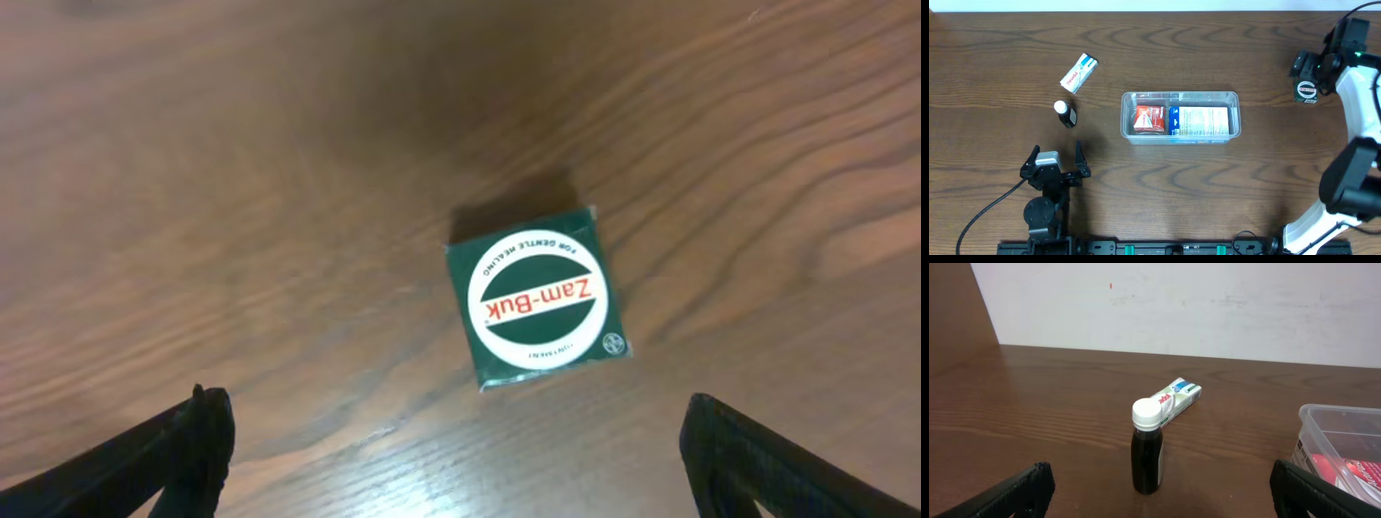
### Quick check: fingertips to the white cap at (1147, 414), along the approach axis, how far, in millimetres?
122 millimeters

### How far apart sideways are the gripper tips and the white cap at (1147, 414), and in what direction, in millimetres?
left 8 millimeters

